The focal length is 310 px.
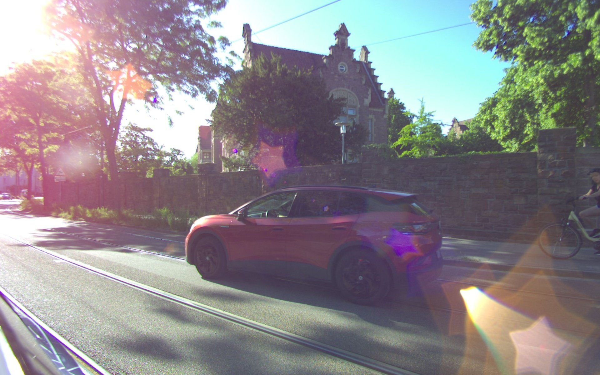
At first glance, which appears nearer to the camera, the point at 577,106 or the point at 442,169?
the point at 442,169

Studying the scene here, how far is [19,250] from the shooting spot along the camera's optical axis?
8352 mm

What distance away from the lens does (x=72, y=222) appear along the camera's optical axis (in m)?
16.8

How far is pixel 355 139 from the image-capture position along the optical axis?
782 inches

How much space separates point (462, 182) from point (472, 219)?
578 centimetres

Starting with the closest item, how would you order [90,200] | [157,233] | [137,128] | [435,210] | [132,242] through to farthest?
1. [435,210]
2. [132,242]
3. [157,233]
4. [90,200]
5. [137,128]

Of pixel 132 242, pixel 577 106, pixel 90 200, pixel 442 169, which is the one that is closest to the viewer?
pixel 442 169

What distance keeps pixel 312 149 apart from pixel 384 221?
46.8 feet

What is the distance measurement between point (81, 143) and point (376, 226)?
42.0 metres

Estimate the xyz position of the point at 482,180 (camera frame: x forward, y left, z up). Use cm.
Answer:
(850, -511, 16)

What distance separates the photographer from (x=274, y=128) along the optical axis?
1815 cm

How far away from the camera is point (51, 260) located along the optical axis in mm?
7040

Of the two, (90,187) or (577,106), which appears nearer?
(577,106)

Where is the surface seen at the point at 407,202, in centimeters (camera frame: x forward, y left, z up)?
(395, -142, -20)

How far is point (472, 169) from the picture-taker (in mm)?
8683

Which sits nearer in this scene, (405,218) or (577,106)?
(405,218)

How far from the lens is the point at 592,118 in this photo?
1397 centimetres

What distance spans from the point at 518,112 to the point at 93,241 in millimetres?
18031

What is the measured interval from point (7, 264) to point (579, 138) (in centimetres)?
1297

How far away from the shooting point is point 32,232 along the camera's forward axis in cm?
1265

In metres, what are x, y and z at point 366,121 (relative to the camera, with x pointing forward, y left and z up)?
(32.70, -7.43, 6.63)

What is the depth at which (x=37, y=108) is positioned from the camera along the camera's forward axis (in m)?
21.7

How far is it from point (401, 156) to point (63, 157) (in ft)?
128
